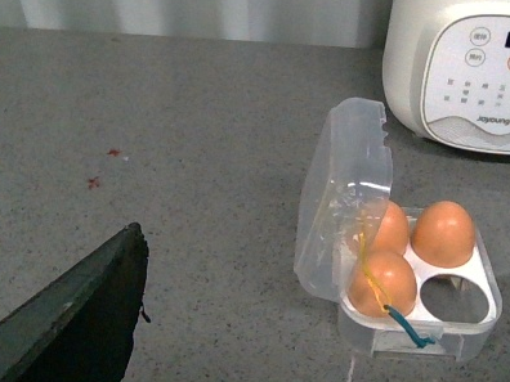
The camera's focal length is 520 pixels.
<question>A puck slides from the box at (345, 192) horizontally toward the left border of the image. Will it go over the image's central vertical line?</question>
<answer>Yes.</answer>
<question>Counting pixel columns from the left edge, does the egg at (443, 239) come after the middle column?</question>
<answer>Yes.</answer>
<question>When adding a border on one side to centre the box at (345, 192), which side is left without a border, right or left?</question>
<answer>Left.</answer>
